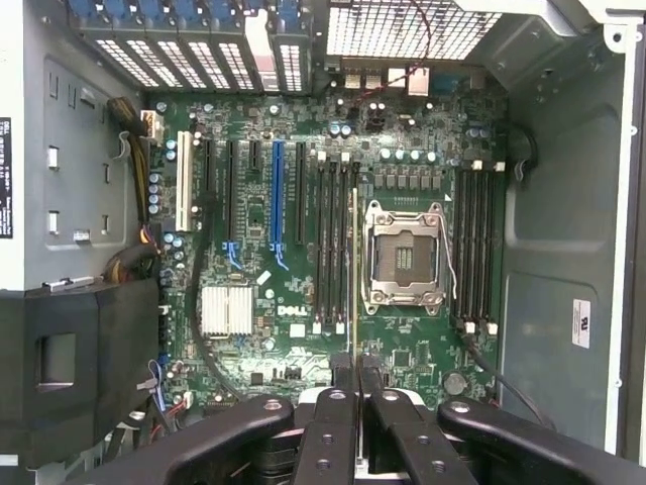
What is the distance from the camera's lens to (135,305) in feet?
0.961

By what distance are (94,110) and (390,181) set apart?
0.237m

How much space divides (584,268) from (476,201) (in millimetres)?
123

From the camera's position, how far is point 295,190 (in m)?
0.355

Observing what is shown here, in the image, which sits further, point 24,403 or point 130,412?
point 130,412

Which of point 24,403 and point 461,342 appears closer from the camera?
point 24,403

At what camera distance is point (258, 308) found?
36.0 centimetres

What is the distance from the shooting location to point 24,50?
209mm

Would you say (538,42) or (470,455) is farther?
(538,42)

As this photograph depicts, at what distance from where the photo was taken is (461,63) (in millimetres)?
325

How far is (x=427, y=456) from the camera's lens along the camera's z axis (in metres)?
0.077

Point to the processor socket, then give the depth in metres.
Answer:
(404, 258), 0.359 metres

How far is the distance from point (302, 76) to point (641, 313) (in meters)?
0.274

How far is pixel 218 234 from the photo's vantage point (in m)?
0.357

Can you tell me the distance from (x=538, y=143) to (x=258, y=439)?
319 millimetres

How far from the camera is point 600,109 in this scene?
240 mm

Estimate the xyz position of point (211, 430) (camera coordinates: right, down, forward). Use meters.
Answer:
(-0.025, 0.041, 0.088)

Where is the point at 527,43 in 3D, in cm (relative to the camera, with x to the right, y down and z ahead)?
(13.1, -13.0, 25.1)
